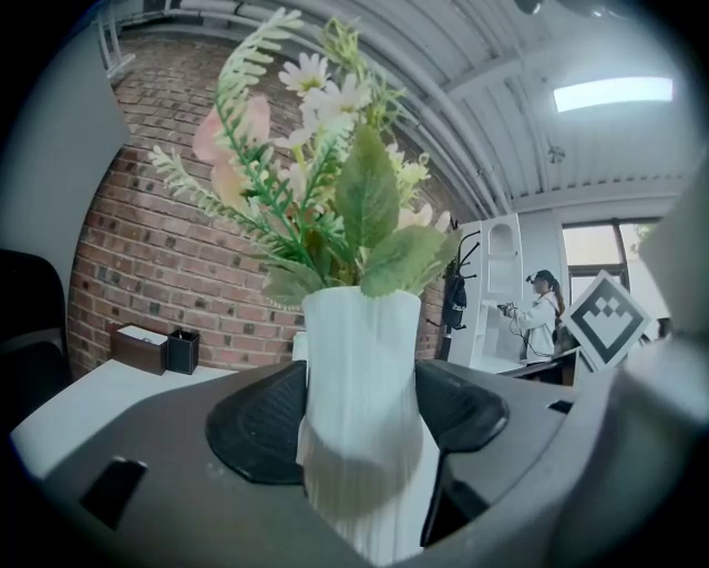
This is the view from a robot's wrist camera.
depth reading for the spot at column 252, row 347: 55.6 cm
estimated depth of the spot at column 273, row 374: 6.5 cm
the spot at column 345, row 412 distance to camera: 6.6 cm
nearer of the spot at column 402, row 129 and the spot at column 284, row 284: the spot at column 284, row 284
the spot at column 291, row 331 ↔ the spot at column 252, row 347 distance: 17.0 cm
